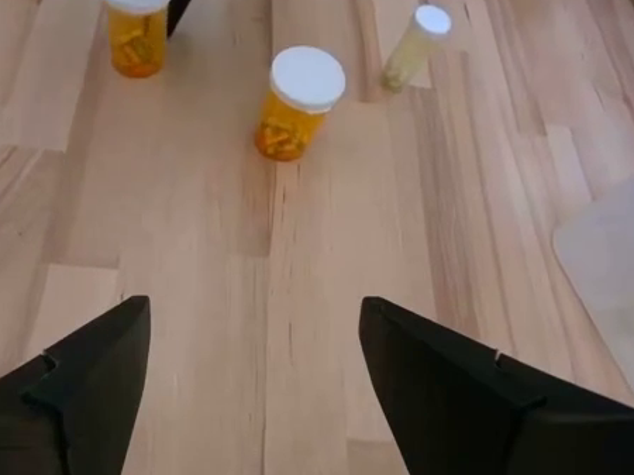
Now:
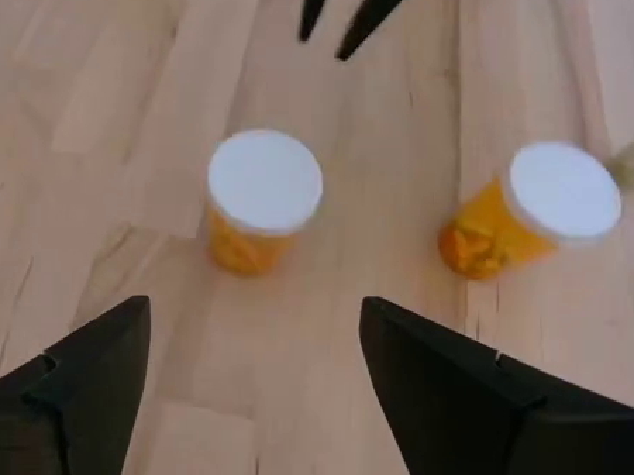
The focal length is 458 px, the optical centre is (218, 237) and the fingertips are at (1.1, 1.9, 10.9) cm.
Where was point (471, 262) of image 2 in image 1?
[276, 148]
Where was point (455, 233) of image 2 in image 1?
[266, 129]
